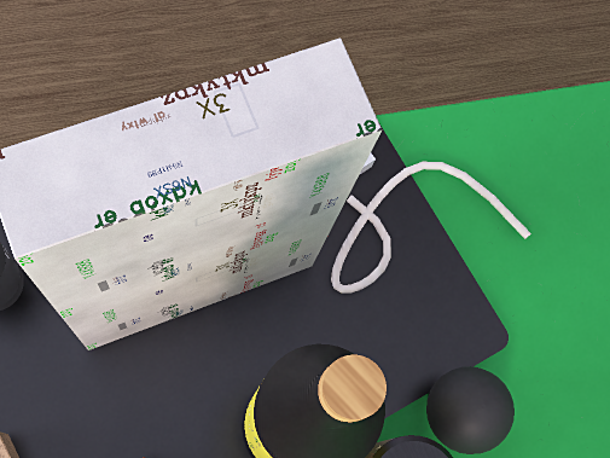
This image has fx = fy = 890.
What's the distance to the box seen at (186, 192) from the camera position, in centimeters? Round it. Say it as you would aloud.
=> Forty-four centimetres
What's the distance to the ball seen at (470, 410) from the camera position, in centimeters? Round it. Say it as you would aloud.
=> Sixty-six centimetres
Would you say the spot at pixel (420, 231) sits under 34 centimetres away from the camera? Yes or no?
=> No
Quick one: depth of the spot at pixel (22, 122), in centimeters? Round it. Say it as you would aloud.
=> One hundred forty-three centimetres
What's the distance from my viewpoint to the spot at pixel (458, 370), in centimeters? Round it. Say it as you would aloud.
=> Sixty-eight centimetres
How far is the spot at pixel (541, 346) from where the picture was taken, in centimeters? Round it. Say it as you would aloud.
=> Seventy-five centimetres
